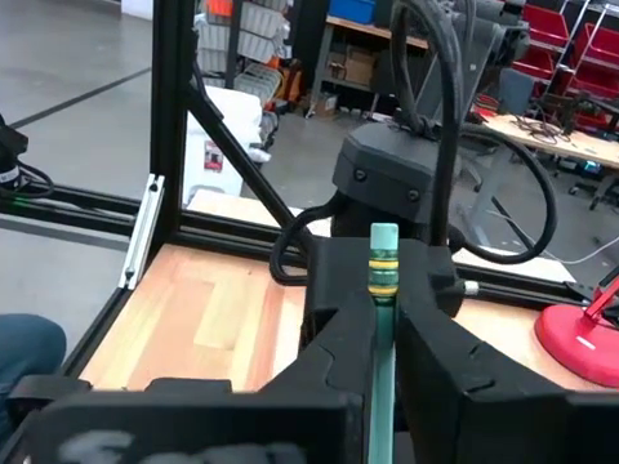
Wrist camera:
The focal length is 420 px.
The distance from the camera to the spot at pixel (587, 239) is 295.8 centimeters.
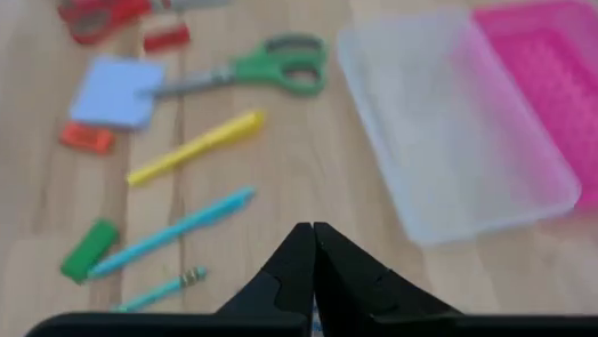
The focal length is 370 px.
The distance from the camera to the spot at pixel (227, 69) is 36.2 centimeters.
